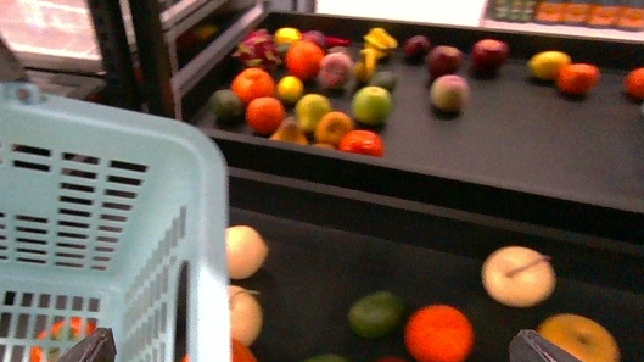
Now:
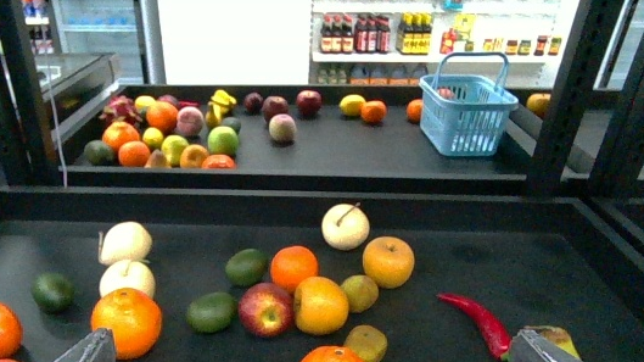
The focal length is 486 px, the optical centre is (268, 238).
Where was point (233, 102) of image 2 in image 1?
[391, 46]
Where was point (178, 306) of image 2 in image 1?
[285, 352]
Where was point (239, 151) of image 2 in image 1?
[390, 120]
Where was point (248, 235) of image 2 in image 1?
[389, 255]
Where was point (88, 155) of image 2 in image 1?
[213, 107]
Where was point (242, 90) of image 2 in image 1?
[406, 30]
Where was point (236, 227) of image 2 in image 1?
[372, 240]
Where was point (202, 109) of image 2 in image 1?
[353, 52]
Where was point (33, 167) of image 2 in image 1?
hidden
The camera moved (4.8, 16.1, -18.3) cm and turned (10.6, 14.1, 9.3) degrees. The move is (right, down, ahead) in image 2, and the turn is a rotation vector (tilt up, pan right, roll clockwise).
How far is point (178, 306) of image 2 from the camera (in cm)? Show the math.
In image 1: (285, 352)
Lens distortion: small
Corrected for the turn = (285, 352) rotated by (-10.6, -14.1, -9.3) degrees = (189, 461)
Disparity in y = 461 - 306 = 155 px
Pixels from centre = 461 - 238 = 223 px
Depth = (focal length × move down - pixels from centre × move ahead) / disparity = (486 × 16.1 - 223 × (-18.3)) / 155 = (7824.6 - (-4080.9)) / 155 = 11905.5 / 155 = 76.8 cm
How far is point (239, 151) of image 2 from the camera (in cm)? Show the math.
In image 1: (390, 120)
Lens distortion: small
Corrected for the turn = (390, 120) rotated by (-10.6, -14.1, -9.3) degrees = (254, 206)
Disparity in y = 206 - 151 = 55 px
Pixels from centre = 206 - 238 = -32 px
Depth = (focal length × move down - pixels from centre × move ahead) / disparity = (486 × 16.1 - (-32) × (-18.3)) / 55 = (7824.6 - 585.6) / 55 = 7239 / 55 = 131.6 cm
